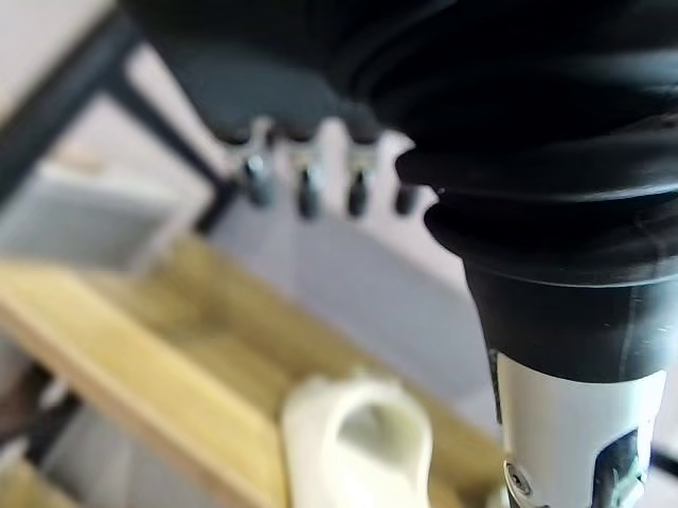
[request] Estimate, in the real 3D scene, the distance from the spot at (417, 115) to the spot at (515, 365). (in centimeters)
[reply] About 7.3 cm.
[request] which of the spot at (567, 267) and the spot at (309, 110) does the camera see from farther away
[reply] The spot at (309, 110).
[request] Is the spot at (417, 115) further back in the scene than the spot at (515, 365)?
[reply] Nope.
